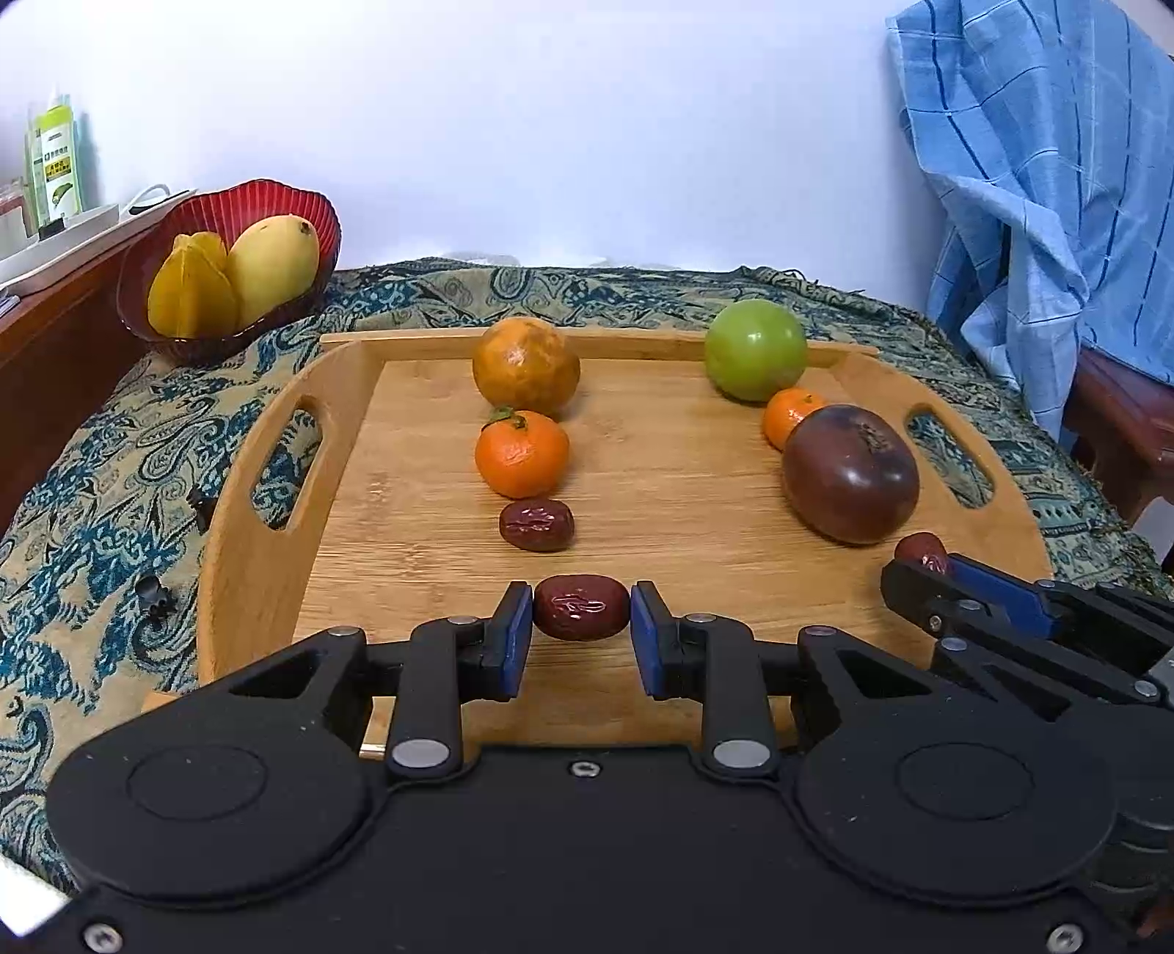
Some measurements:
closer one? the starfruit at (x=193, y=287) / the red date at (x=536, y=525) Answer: The red date.
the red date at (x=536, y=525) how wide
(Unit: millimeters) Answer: 29 millimeters.
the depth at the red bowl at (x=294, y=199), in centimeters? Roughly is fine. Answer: 43 centimeters.
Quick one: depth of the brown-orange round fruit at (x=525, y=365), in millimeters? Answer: 251 millimeters.
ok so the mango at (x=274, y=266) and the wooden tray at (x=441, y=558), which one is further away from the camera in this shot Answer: The mango.
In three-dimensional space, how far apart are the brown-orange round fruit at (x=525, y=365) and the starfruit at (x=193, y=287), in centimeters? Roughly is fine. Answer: 27 centimeters.
